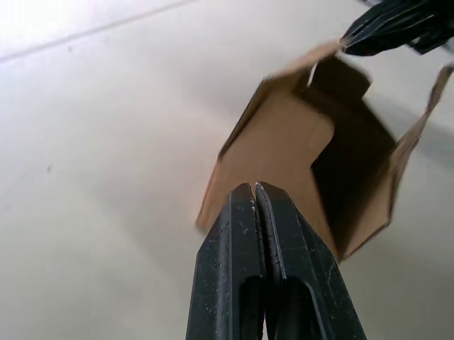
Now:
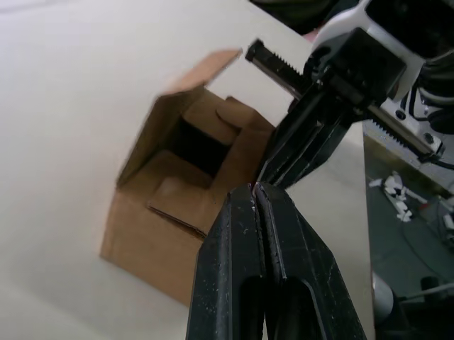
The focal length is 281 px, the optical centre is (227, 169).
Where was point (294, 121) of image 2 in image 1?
moved
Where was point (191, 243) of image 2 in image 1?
hidden
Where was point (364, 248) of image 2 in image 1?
out of view
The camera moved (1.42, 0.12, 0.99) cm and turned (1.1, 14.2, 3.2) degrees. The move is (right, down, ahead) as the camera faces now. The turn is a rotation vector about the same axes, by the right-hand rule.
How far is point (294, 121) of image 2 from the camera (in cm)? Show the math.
Match in image 1: it moved, so can't triangulate
Depth by eye ~ 14.3 cm
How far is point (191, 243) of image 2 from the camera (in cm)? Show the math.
Match in image 1: hidden, so can't triangulate
Depth by eye ~ 12.7 cm
